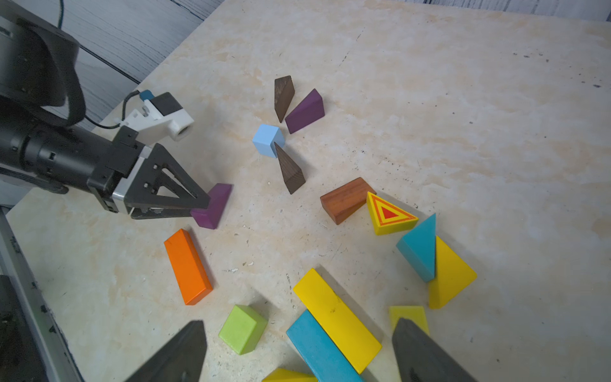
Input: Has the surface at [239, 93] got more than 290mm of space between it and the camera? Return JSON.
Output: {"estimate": true}
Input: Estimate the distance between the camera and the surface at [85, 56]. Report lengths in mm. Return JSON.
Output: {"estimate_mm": 438}
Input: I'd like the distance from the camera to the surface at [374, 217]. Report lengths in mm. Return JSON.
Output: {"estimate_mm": 221}
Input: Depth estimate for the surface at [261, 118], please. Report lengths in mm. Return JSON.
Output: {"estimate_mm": 345}
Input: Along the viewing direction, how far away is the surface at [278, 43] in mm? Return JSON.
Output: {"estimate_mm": 411}
